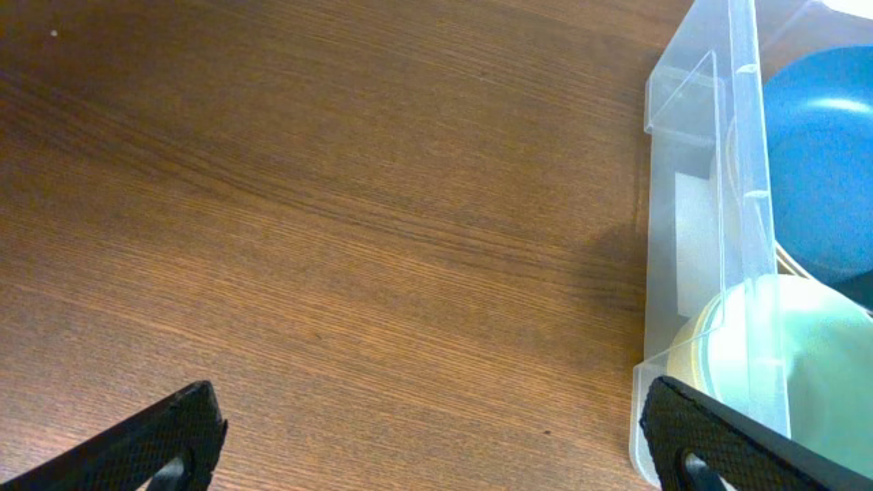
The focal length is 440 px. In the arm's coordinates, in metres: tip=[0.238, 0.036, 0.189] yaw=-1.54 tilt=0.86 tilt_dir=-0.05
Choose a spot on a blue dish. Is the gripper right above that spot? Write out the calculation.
Blue dish: at (820, 90)
Going straight down, the gripper lands at: (405, 422)
Offset right in the image ≈ 0.311 m
Offset up in the image ≈ 0.240 m
Image right, in the arm's axes = (cos(yaw), sin(yaw)) = (cos(-1.54), sin(-1.54)) = (0.031, -1.000)
Image up, in the arm's axes = (-sin(yaw), cos(yaw)) = (1.000, 0.031)
Move = offset right · image right + offset up · image up = 0.311 · (0.031, -1.000) + 0.240 · (1.000, 0.031) = (0.250, -0.304) m
New position = tip + move = (0.238, 0.036) + (0.250, -0.304) = (0.488, -0.268) m
Length of the move = √(0.250² + (-0.304)²) = 0.394 m
Lined up (within 0.02 m)? 0.394 ≥ 0.02, so no
